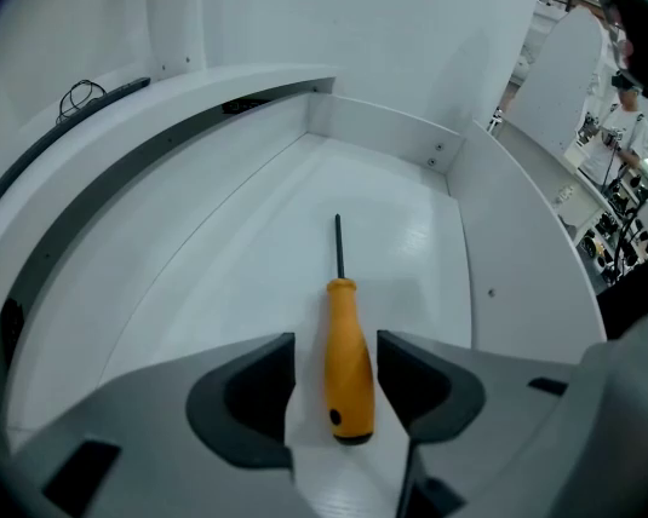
**Question:** Tell me the distance between the camera and the screwdriver.
**Answer:** 8.9 cm

**Question:** Quick one: depth of point (310, 373)?
**Answer:** 10.4 cm

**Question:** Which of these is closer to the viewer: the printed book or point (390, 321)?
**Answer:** not visible

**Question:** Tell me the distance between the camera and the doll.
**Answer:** no doll visible

